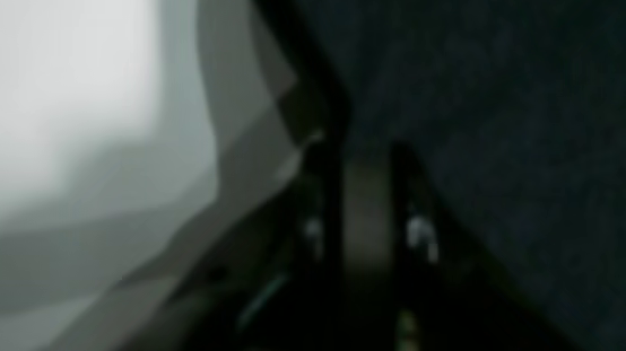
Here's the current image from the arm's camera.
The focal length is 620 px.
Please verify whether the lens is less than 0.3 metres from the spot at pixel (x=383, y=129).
yep
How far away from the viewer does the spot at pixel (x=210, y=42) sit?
0.125 metres
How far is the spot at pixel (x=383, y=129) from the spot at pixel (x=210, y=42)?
0.039 metres
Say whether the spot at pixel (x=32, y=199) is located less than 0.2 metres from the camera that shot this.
yep
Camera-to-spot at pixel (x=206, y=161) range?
0.124 metres
